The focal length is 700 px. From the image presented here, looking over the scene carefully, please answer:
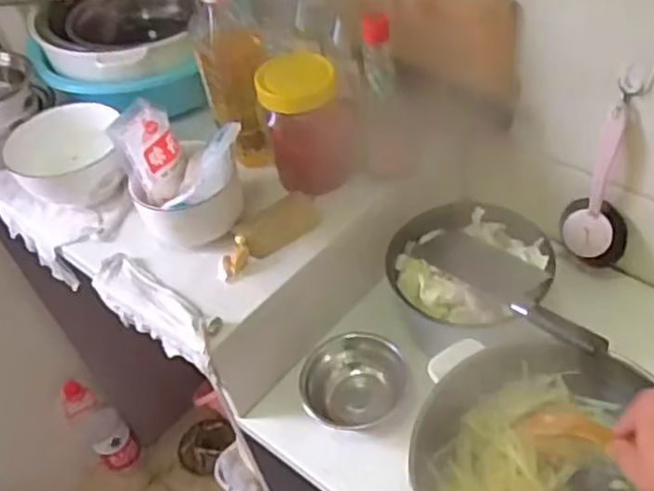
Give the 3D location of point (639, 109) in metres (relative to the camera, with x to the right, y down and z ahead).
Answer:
(0.360, -0.157, 0.773)

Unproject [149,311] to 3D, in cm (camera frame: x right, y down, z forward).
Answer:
(-20.5, 7.7, 84.1)

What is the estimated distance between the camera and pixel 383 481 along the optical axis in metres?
0.817

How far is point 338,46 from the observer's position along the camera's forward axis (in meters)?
0.869

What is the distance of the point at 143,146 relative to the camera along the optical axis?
0.828 m

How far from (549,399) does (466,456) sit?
0.111m

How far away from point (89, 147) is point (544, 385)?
661mm

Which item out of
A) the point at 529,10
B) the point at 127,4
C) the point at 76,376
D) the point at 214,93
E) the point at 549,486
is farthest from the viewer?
the point at 76,376

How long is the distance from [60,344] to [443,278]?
3.268 ft

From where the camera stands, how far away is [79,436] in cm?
163.1

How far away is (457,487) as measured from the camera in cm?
71.5

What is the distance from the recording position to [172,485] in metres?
1.666

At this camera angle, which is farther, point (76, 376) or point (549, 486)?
point (76, 376)

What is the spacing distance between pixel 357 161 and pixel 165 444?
3.451 feet

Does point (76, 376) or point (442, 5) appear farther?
point (76, 376)

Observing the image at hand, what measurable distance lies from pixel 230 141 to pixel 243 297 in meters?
0.179

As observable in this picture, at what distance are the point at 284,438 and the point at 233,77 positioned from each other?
1.477 ft

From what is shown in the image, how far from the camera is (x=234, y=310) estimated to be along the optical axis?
81.0 cm

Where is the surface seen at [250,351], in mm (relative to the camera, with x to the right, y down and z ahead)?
(-92, 129, 863)

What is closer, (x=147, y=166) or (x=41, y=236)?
(x=147, y=166)

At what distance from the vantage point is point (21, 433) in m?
1.567

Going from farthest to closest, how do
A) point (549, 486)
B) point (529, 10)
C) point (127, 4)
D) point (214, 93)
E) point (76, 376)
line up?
point (76, 376)
point (127, 4)
point (214, 93)
point (529, 10)
point (549, 486)

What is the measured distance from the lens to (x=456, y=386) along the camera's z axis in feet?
2.408
